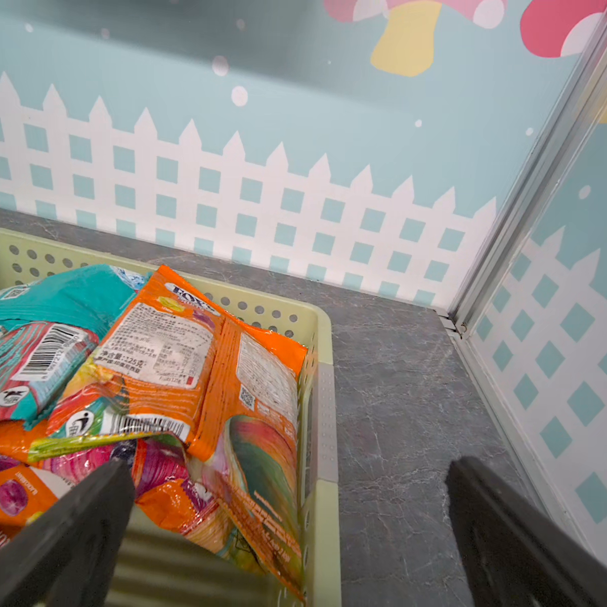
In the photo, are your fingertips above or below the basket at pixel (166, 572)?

Above

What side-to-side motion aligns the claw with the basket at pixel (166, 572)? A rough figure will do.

Left 69 mm

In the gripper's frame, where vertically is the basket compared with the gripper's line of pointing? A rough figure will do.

Down 124 mm

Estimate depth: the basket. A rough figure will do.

~188 mm

